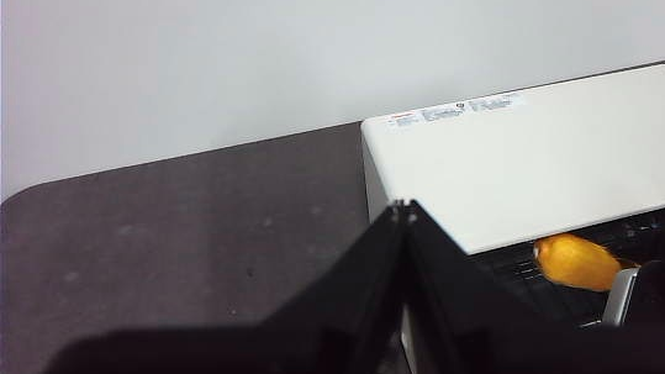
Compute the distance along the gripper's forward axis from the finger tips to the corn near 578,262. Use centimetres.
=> 25.1 cm more.
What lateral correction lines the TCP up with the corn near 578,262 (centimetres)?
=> Approximately 13.0 cm right.
